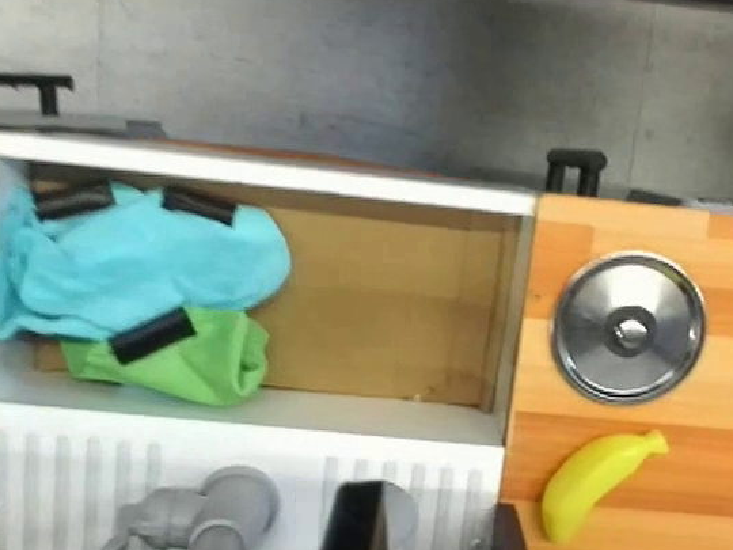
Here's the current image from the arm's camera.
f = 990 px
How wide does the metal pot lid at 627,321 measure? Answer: 9.6 cm or so.
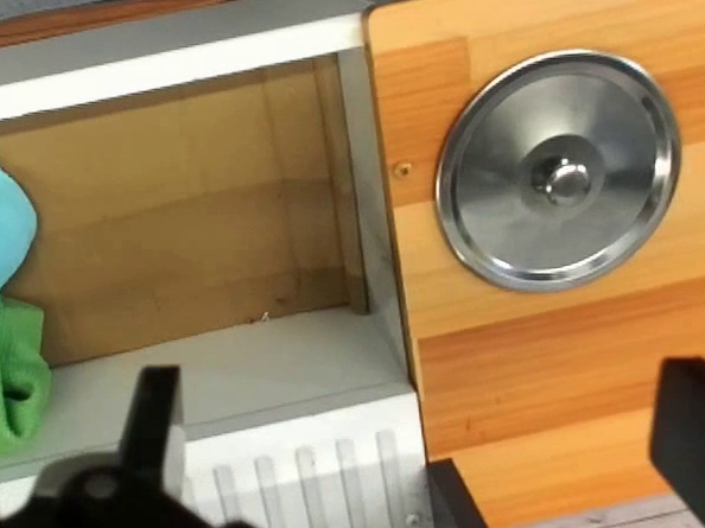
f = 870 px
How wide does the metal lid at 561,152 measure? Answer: 9.9 cm or so.
